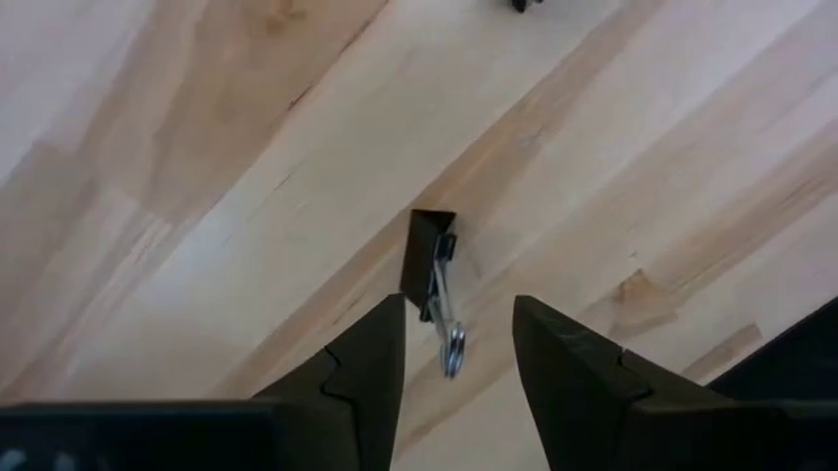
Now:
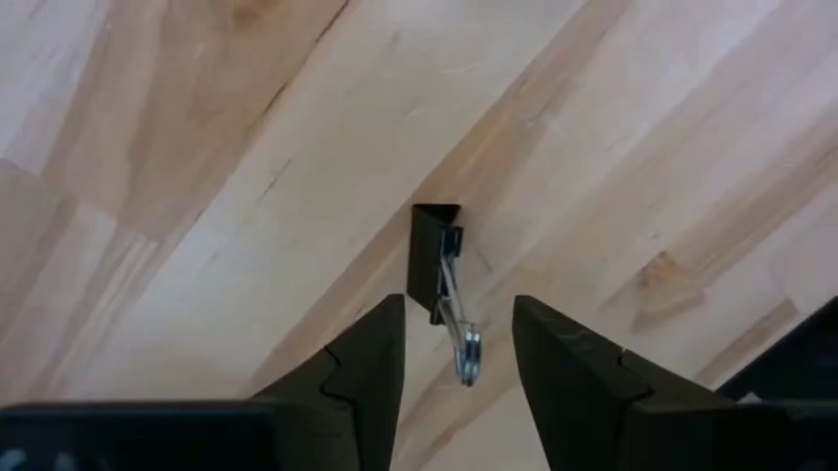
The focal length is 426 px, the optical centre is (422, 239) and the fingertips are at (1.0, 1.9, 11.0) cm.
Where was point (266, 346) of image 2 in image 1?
[259, 334]
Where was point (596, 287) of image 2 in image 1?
[577, 297]
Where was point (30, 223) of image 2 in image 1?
[58, 199]
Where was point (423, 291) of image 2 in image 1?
[415, 290]
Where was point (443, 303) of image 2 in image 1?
[433, 302]
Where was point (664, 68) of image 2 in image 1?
[654, 100]
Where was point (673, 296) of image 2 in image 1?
[647, 312]
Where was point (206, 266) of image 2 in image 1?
[216, 252]
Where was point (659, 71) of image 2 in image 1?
[649, 103]
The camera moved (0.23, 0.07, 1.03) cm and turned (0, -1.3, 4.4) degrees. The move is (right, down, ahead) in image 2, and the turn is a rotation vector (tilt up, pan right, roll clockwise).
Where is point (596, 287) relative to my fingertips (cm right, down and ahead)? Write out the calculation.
In image 1: (577, 297)
Lens distortion: small
With the camera's turn undone = (577, 297) rotated by (0, 1.3, -4.4) degrees = (592, 285)
Shift in x = 592 − 596 = -4 px, too small to triangulate
Depth ≈ 16.5 cm
Right of the camera = (x − centre x) × depth ÷ focal length = (596 − 422) × 16.5 ÷ 426 = 6.7 cm
Down from the camera = (y − centre y) × depth ÷ focal length = (287 − 239) × 16.5 ÷ 426 = 1.9 cm
From the fingertips = (right, down, depth) − fingertips = (6.7, 1.9, 16.5) − (1.0, 1.9, 11.0) = (5.7, 0.0, 5.5) cm
Between the fingers? no
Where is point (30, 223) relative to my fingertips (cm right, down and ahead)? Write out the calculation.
In image 1: (58, 199)
Lens distortion: small
With the camera's turn undone = (58, 199) rotated by (0, 1.3, -4.4) degrees = (72, 227)
Shift in x = 72 − 30 = 42 px
Pixels from centre = 72 − 422 = -350 px
Depth = (focal length × move right − pixels from centre × move ahead) ÷ shift = (426 × 0.23 − (-350) × 1.03) ÷ 42 = (97.98 − (-360.5)) ÷ 42 = 458.48 ÷ 42 = 10.9 cm
Right of the camera ≈ -10.2 cm
Down from the camera ≈ -0.4 cm
From the fingertips = (right, down, depth) − fingertips = (-10.2, -0.4, 10.9) − (1.0, 1.9, 11.0) = (-11.2, -2.3, -0.1) cm
Between the fingers? no
